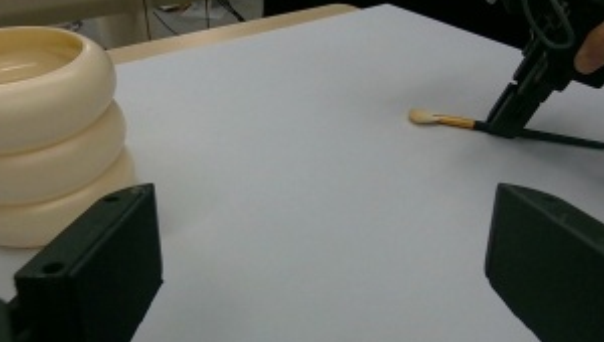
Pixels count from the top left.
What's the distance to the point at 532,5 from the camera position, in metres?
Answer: About 0.311 m
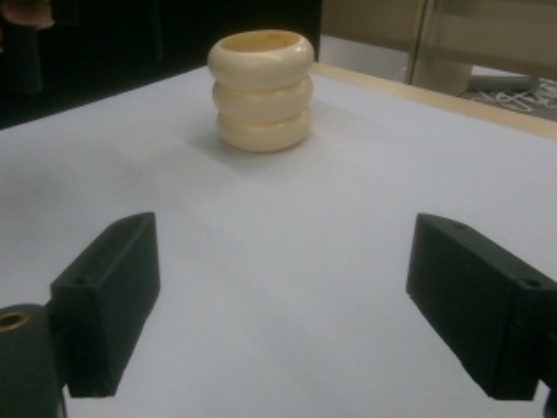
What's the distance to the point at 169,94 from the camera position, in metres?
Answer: About 0.526 m
